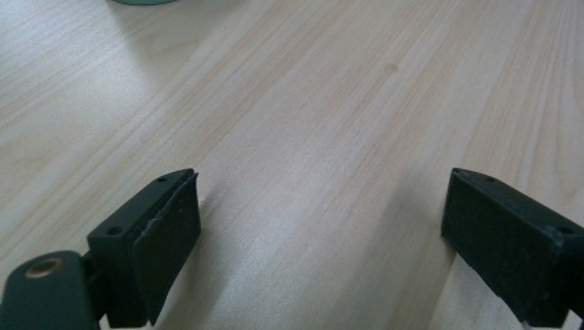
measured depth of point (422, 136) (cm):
12.1
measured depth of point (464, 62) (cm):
14.2
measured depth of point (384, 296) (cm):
9.2
